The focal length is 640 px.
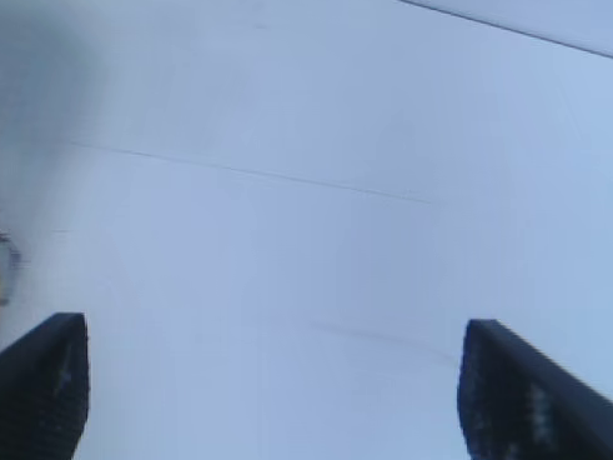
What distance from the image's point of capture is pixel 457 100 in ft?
1.069

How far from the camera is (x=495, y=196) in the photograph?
1.056 feet

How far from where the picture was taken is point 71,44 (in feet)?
1.008

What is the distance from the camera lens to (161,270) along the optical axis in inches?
11.89

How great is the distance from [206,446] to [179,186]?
4.76 inches

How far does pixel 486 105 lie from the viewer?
1.073ft

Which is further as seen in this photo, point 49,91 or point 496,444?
point 49,91

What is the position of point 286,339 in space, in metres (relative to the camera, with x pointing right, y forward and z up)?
(-0.010, 0.305, -0.051)

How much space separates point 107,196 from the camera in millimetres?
303

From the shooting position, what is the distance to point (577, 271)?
322mm

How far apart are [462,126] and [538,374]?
0.240m

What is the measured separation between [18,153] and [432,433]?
0.234m

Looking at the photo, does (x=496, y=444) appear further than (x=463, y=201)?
No

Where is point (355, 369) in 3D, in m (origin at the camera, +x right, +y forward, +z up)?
(0.023, 0.307, -0.065)

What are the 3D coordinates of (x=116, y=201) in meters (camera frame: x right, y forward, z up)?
(-0.091, 0.303, 0.013)

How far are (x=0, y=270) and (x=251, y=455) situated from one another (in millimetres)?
143

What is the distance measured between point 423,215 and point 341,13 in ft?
0.366

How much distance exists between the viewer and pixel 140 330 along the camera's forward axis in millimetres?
299

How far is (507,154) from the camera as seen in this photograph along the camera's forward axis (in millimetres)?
325

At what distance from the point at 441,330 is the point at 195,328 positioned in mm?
117
